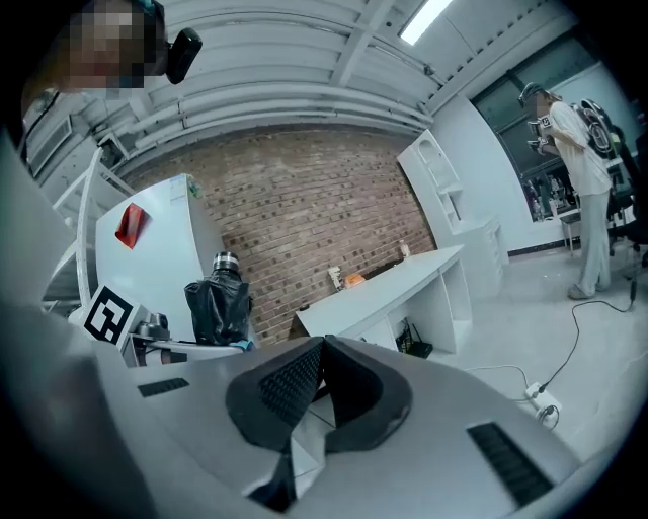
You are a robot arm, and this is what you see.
Prompt: The point at (366, 334) or the point at (409, 164): which one is nearer the camera?
Options: the point at (409, 164) | the point at (366, 334)
Response: the point at (366, 334)

Prompt: Taking 10 ft as the threshold, is the point at (433, 225) beyond it from the camera?
Options: Yes | No
Response: No

Prompt: How far is the point at (304, 190) from me, looking through this camera?
Options: 7.5 ft | 4.0 ft
Response: 4.0 ft

Prompt: The point at (398, 239) is how far from the camera?
Options: 2.7 ft | 4.8 ft | 15.2 ft | 8.5 ft
Response: 4.8 ft

Prompt: In terms of distance to the camera, which is greater: the point at (238, 284) or the point at (381, 229)?
Options: the point at (238, 284) | the point at (381, 229)
Response: the point at (381, 229)

Prompt: what is distance between the point at (381, 229) and the point at (366, 334)
Options: 6.6 ft | 3.5 ft
Response: 3.5 ft

Prompt: Could you tell me how far apart the point at (398, 239) and the point at (433, 225) really are?
Options: 1.8 ft | 2.6 ft | 3.8 ft
Response: 1.8 ft

